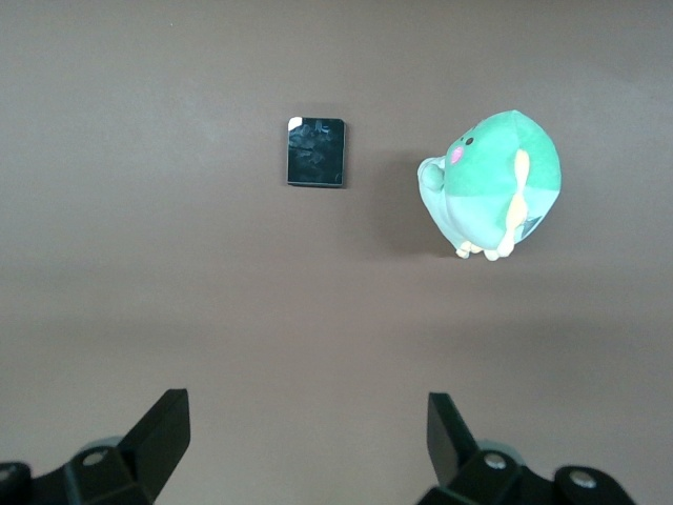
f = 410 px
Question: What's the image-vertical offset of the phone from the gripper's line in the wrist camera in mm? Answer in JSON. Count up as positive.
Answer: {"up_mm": 164}

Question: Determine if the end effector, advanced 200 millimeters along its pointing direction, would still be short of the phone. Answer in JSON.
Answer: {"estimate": true}

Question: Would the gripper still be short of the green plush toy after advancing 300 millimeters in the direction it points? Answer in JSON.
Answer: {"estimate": false}

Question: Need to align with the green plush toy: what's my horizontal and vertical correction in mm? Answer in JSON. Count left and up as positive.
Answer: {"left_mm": -144, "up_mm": 91}

